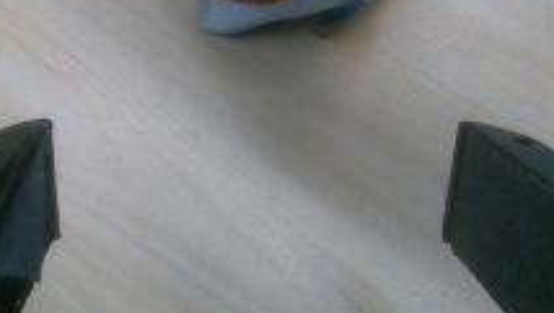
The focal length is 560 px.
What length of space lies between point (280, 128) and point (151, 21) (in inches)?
2.07

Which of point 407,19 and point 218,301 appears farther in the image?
point 407,19

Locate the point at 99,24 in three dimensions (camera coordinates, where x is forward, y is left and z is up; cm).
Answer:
(16.3, 5.4, 4.0)

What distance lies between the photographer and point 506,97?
16.1 cm

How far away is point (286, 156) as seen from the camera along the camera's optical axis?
0.147 metres

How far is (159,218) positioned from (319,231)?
39mm

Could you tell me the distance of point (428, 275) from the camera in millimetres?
136

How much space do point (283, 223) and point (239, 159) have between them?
20mm

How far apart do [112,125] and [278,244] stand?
5.4cm

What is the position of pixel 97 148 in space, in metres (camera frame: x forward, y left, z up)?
(0.144, 0.047, 0.002)

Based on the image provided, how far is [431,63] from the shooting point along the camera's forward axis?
0.165 metres

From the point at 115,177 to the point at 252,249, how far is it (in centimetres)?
3.9

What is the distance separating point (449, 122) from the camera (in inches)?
6.14

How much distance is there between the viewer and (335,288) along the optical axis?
0.436 ft

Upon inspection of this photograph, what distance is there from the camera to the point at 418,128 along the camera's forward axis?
154 millimetres

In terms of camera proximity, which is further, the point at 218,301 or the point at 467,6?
the point at 467,6

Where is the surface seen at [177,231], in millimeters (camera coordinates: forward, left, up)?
(136, 24, -18)

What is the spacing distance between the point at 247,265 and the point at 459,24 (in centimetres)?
9.7

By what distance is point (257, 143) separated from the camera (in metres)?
0.148

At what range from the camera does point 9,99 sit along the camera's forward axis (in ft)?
0.487
